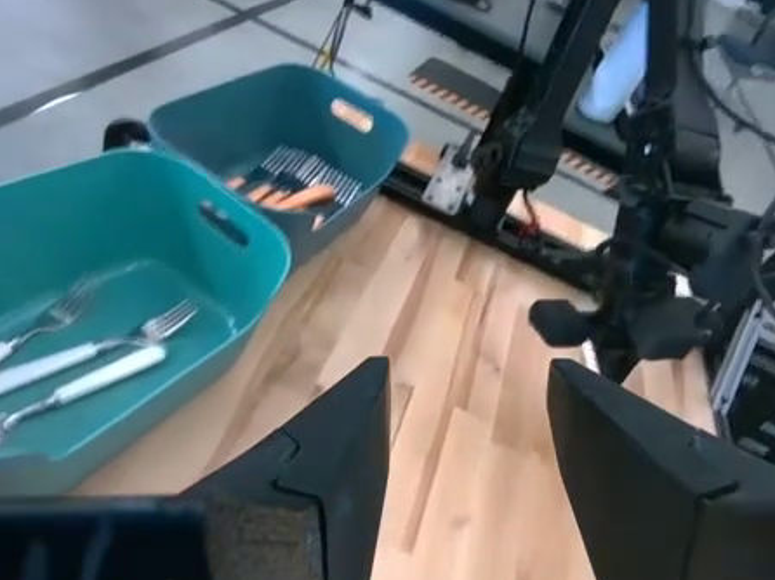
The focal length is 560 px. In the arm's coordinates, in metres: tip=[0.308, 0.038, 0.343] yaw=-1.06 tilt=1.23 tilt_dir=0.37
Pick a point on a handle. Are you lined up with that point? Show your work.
Handle: pixel (11, 379)
Where the gripper would land if lowered straight down: below the picture
Error right in the picture ≈ -0.209 m
Error up in the picture ≈ 0.197 m
Picture right, in the arm's axes = (cos(yaw), sin(yaw)) = (cos(-1.06), sin(-1.06)) = (0.489, -0.872)
Picture up, in the arm's axes = (-sin(yaw), cos(yaw)) = (0.872, 0.489)
Move = error right * picture right + error up * picture up = -0.209 * (0.489, -0.872) + 0.197 * (0.872, 0.489) = (0.070, 0.279) m
New position = tip + move = (0.308, 0.038) + (0.070, 0.279) = (0.378, 0.317) m
Length of the move = sqrt(0.070^2 + 0.279^2) = 0.288 m
Lined up (within 0.02 m)? 0.288 >= 0.02, so no
